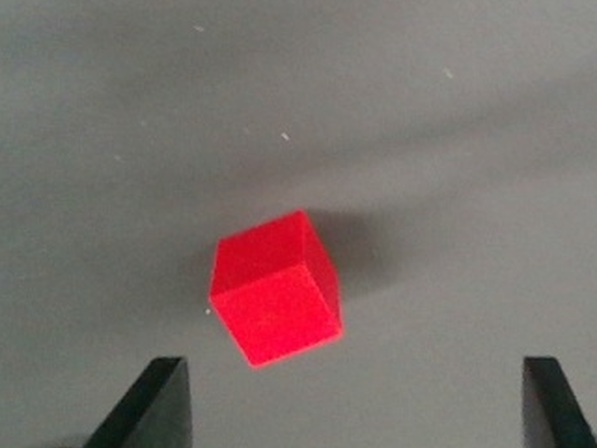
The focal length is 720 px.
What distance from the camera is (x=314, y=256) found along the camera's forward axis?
0.841 ft

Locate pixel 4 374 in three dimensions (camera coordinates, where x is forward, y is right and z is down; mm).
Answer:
(304, -113, 57)

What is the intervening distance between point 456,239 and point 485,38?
0.081 meters

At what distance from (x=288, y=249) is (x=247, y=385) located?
0.087 meters

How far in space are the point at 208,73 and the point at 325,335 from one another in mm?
97

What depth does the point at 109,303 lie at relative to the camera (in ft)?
0.946

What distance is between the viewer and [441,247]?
0.918 feet

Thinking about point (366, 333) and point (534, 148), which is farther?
point (366, 333)

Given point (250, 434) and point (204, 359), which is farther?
point (250, 434)

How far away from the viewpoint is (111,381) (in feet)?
1.011

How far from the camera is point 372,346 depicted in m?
0.304

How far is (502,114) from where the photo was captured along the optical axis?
25.1 centimetres

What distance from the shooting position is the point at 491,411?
0.327 meters

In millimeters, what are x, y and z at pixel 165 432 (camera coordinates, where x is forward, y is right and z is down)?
(149, -25, 40)

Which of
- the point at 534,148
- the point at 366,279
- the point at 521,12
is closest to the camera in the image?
the point at 521,12

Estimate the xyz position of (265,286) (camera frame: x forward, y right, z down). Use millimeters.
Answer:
(241, -10, 20)

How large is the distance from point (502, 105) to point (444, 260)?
0.221 feet

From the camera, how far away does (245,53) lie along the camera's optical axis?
0.779ft

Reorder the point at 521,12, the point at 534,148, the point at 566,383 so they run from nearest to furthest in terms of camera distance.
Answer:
1. the point at 566,383
2. the point at 521,12
3. the point at 534,148

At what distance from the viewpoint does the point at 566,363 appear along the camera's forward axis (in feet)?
1.030

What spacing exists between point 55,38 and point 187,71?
0.137 ft

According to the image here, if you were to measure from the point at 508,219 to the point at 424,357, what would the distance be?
72 mm
